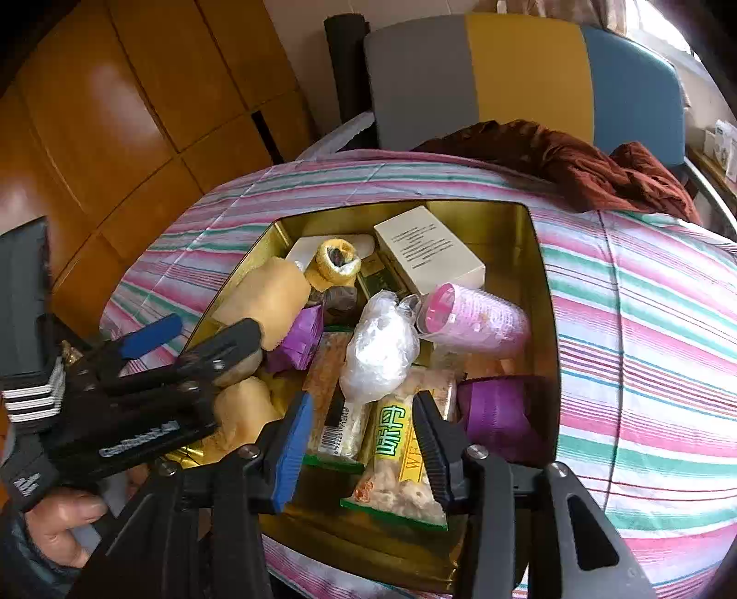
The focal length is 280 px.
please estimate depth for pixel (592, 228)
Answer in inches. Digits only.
9
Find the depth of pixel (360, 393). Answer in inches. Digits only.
6
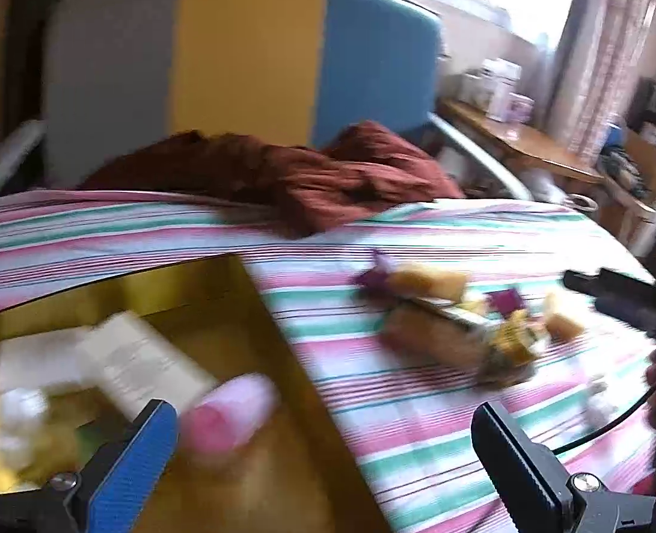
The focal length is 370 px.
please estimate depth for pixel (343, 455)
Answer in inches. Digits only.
8
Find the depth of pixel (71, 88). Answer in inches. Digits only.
28
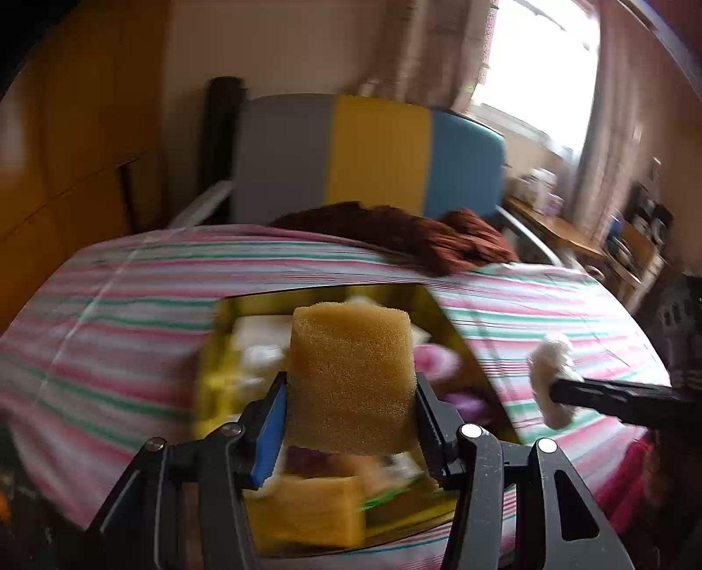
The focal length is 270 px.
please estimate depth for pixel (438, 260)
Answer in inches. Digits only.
19
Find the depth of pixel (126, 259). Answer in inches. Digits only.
17
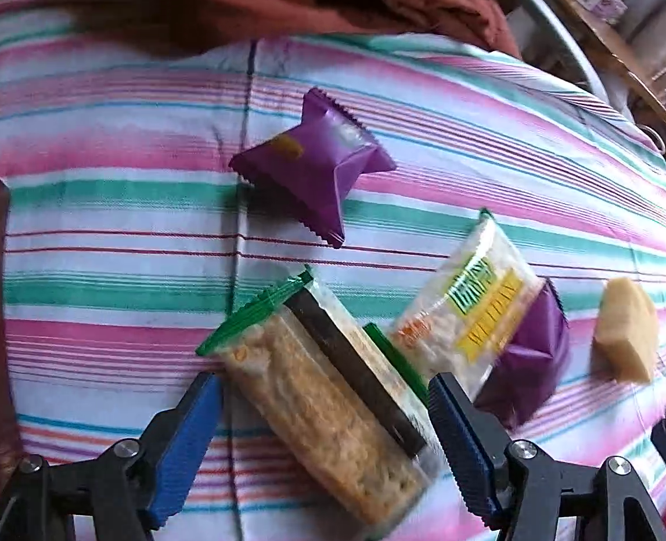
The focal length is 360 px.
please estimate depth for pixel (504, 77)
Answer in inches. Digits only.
10
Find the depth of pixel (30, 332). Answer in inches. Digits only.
4
